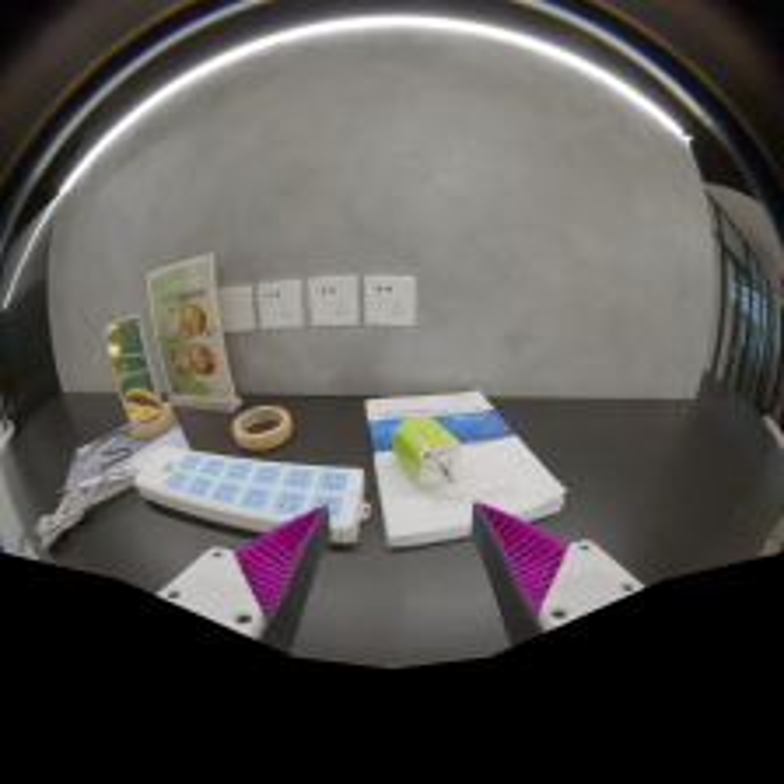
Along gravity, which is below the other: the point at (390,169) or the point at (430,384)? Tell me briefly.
Of the point at (390,169) and the point at (430,384), the point at (430,384) is lower.
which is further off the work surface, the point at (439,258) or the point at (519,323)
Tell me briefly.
Of the point at (439,258) and the point at (519,323), the point at (439,258) is higher.
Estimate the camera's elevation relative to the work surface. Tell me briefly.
The lens's height over the work surface is 27.2 cm.
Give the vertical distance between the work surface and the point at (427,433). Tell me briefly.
The point at (427,433) is 7.6 cm above the work surface.
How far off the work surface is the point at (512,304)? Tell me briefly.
Relative to the work surface, the height of the point at (512,304) is 18.7 cm.
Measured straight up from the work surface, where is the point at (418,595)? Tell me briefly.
The point at (418,595) is 0.0 cm above the work surface.
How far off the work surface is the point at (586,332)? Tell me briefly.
Relative to the work surface, the height of the point at (586,332) is 14.7 cm.
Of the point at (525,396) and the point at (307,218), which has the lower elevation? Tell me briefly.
The one that's lower is the point at (525,396).
